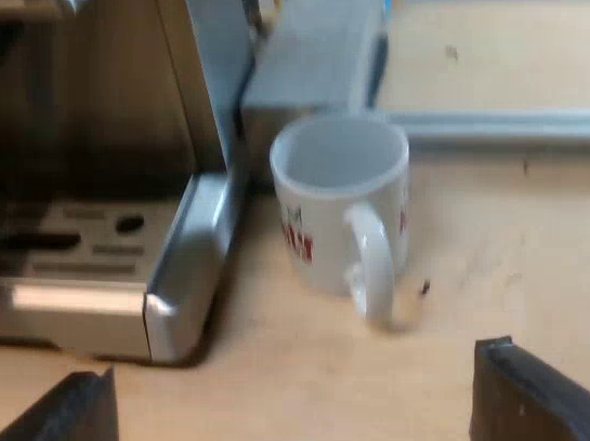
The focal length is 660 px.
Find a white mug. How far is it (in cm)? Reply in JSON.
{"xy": [339, 164], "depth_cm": 42.9}
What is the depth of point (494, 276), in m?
0.421
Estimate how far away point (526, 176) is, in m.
0.484
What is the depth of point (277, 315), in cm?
42.1
